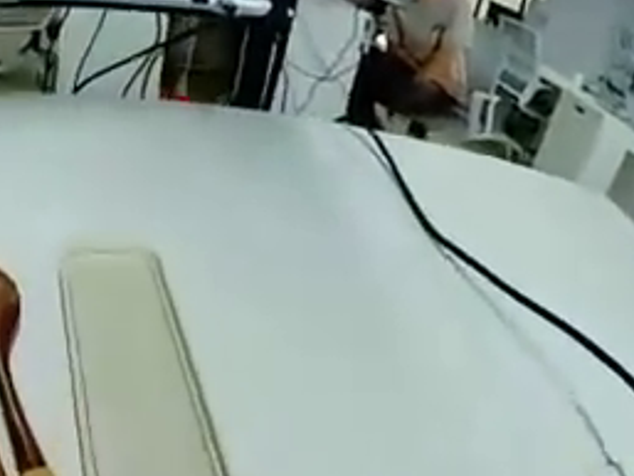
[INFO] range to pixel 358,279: 33.8 cm.
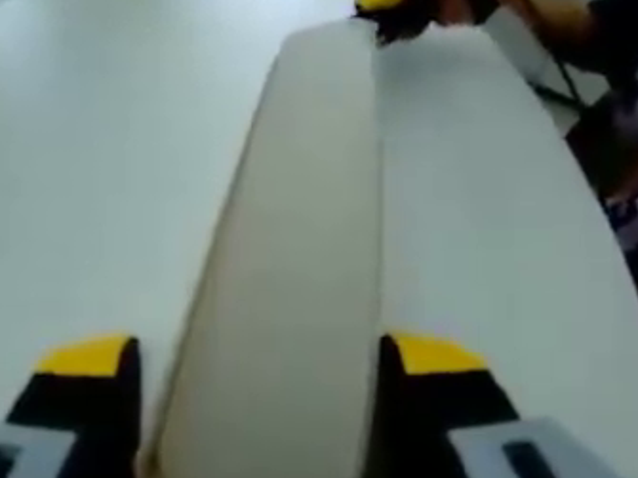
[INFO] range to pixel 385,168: 21.1 cm.
